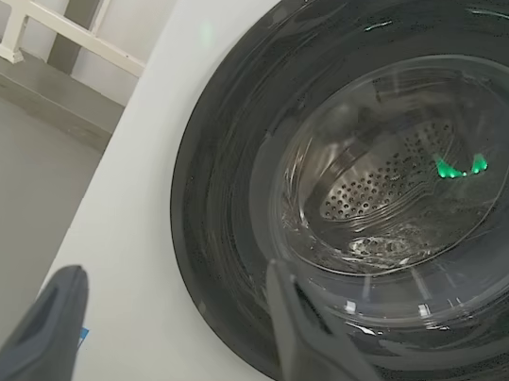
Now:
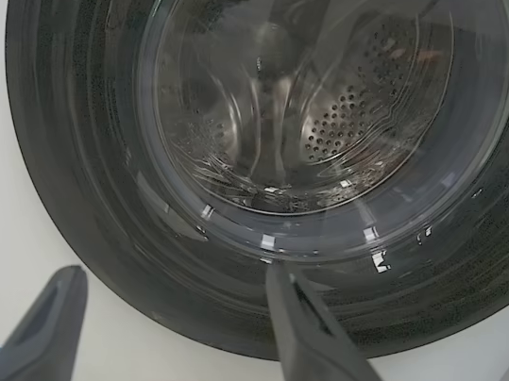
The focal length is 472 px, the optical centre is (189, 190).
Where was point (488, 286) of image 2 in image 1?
[483, 376]
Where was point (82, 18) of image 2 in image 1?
[284, 83]
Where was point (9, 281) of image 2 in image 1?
[94, 261]
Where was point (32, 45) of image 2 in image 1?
[236, 90]
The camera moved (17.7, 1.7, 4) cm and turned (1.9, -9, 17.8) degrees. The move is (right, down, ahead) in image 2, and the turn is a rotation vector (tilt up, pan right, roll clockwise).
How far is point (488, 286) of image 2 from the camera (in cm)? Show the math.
Same point in image 1: (483, 376)
Lens distortion: too large to triangulate
Depth by eye ≈ 37.4 cm
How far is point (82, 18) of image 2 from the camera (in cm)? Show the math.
Same point in image 1: (284, 83)
Lens distortion: small
Corrected for the turn = (284, 83) rotated by (-1.9, 9, -17.8) degrees = (325, 59)
Disparity in x = 325 - 82 = 243 px
Pixels from centre = 325 - 189 = 136 px
Depth = (focal length * move right - pixels from centre * move ahead) / disparity = (472 * 17.7 - 136 * 4) / 243 = (8354.4 - 544) / 243 = 7810.4 / 243 = 32.1 cm
